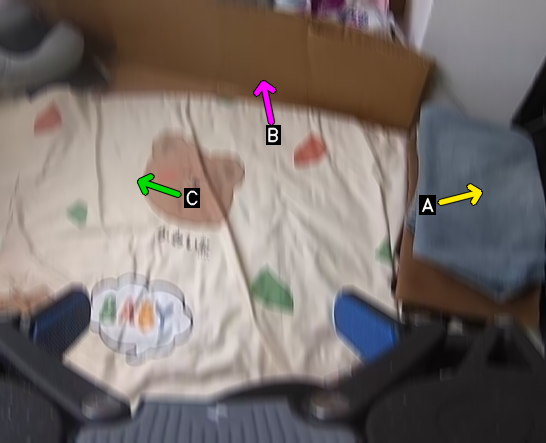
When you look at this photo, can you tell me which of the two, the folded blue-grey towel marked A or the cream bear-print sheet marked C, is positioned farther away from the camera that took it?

the cream bear-print sheet

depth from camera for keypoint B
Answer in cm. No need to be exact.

about 78cm

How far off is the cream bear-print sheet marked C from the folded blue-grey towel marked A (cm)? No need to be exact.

about 58cm

